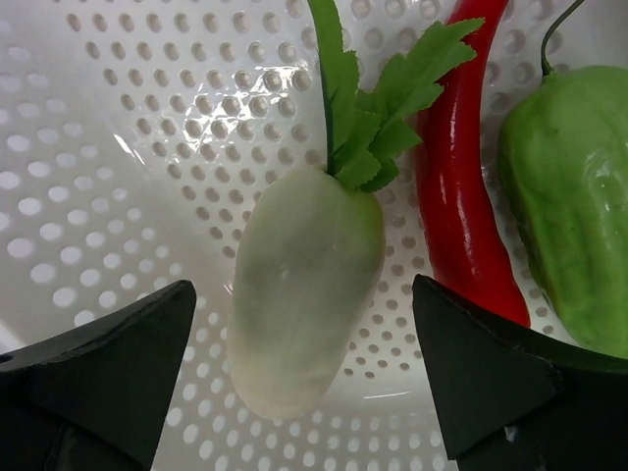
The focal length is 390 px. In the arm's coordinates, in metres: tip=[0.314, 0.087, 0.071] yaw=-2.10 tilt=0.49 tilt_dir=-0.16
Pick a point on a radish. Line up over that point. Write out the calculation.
Radish: pixel (312, 244)
Going straight down, the gripper lands at: (302, 288)
Gap right in the image: about 0.007 m
Gap up in the image: about 0.025 m
Image right, in the arm's axes = (cos(yaw), sin(yaw)) = (cos(-2.10), sin(-2.10)) = (-0.505, -0.863)
Image up, in the arm's axes = (-sin(yaw), cos(yaw)) = (0.863, -0.505)
Move = gap right * image right + gap up * image up = 0.007 * (-0.505, -0.863) + 0.025 * (0.863, -0.505) = (0.018, -0.019) m
New position = tip + move = (0.314, 0.087) + (0.018, -0.019) = (0.332, 0.068) m
Length of the move = sqrt(0.018^2 + (-0.019)^2) = 0.026 m
Already lined up (within 0.02 m)? 0.026 >= 0.02, so no
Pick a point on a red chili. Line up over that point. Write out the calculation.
Red chili: pixel (469, 260)
Going straight down, the gripper lands at: (302, 288)
Gap right in the image: about 0.063 m
Gap up in the image: about 0.010 m
Image right, in the arm's axes = (cos(yaw), sin(yaw)) = (cos(-2.10), sin(-2.10)) = (-0.505, -0.863)
Image up, in the arm's axes = (-sin(yaw), cos(yaw)) = (0.863, -0.505)
Move = gap right * image right + gap up * image up = 0.063 * (-0.505, -0.863) + 0.010 * (0.863, -0.505) = (-0.023, -0.059) m
New position = tip + move = (0.314, 0.087) + (-0.023, -0.059) = (0.291, 0.028) m
Length of the move = sqrt((-0.023)^2 + (-0.059)^2) = 0.063 m
Already lined up (within 0.02 m)? 0.063 >= 0.02, so no
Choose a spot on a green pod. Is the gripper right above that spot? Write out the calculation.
Green pod: pixel (563, 139)
Going straight down, the gripper lands at: (302, 288)
Gap right in the image: about 0.080 m
Gap up in the image: about 0.058 m
Image right, in the arm's axes = (cos(yaw), sin(yaw)) = (cos(-2.10), sin(-2.10)) = (-0.505, -0.863)
Image up, in the arm's axes = (-sin(yaw), cos(yaw)) = (0.863, -0.505)
Move = gap right * image right + gap up * image up = 0.080 * (-0.505, -0.863) + 0.058 * (0.863, -0.505) = (0.010, -0.098) m
New position = tip + move = (0.314, 0.087) + (0.010, -0.098) = (0.324, -0.011) m
Length of the move = sqrt(0.010^2 + (-0.098)^2) = 0.099 m
Lined up (within 0.02 m)? 0.099 >= 0.02, so no
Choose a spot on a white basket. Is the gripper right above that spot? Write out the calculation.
White basket: pixel (151, 113)
Going straight down, the gripper lands at: (302, 288)
Gap right in the image: about -0.075 m
Gap up in the image: about 0.061 m
Image right, in the arm's axes = (cos(yaw), sin(yaw)) = (cos(-2.10), sin(-2.10)) = (-0.505, -0.863)
Image up, in the arm's axes = (-sin(yaw), cos(yaw)) = (0.863, -0.505)
Move = gap right * image right + gap up * image up = -0.075 * (-0.505, -0.863) + 0.061 * (0.863, -0.505) = (0.091, 0.034) m
New position = tip + move = (0.314, 0.087) + (0.091, 0.034) = (0.405, 0.121) m
Length of the move = sqrt(0.091^2 + 0.034^2) = 0.097 m
Lined up (within 0.02 m)? 0.097 >= 0.02, so no
